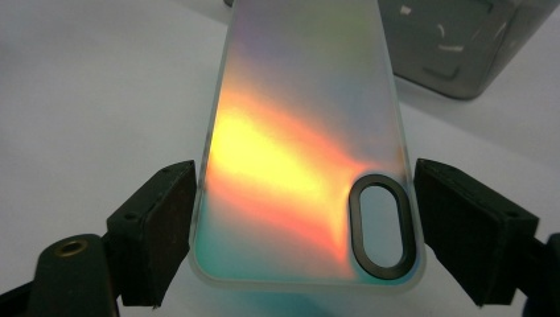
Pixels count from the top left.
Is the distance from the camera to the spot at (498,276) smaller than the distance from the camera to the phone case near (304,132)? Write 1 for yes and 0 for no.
1
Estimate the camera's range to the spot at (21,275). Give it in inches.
Depth: 5.0 in.
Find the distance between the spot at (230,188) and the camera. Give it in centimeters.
Approximately 9.7 cm.
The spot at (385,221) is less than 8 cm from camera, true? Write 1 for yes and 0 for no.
0
